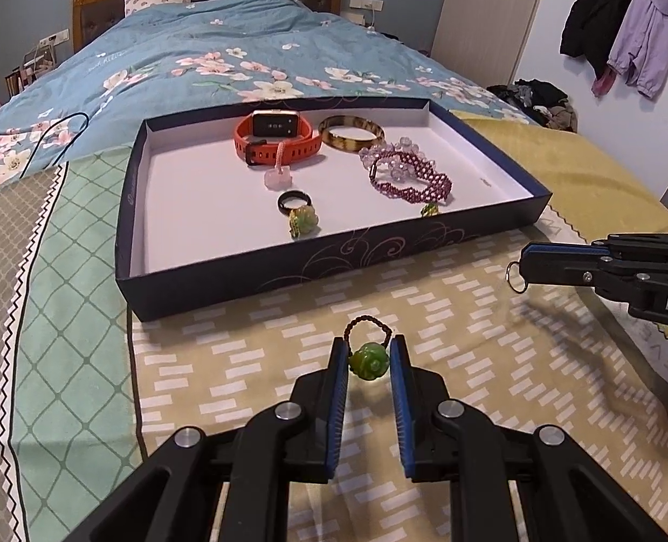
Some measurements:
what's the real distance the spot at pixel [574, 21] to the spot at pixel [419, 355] They're about 74.5 in apart.
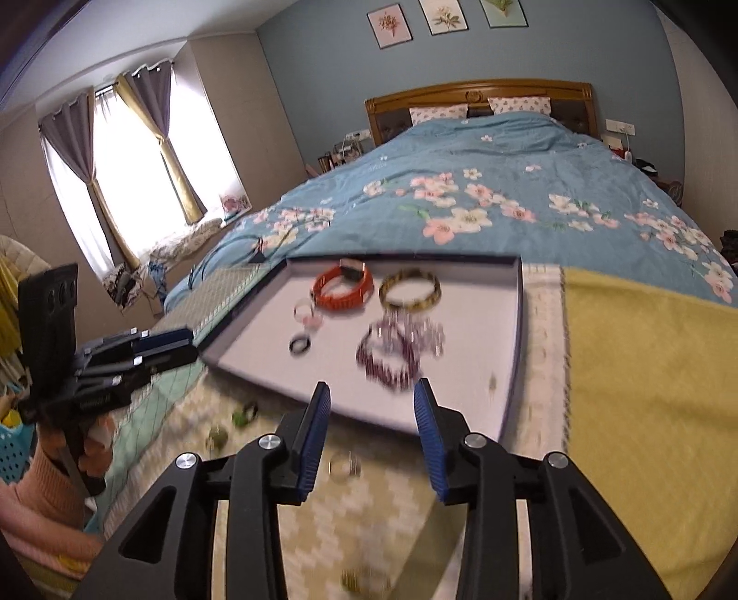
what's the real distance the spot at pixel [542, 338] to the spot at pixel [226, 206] They're about 109.0 in apart.
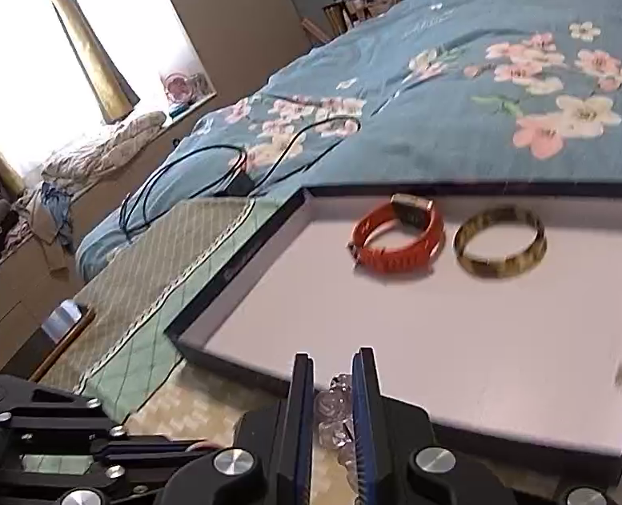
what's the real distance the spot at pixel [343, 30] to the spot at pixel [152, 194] They're about 70.1 in apart.
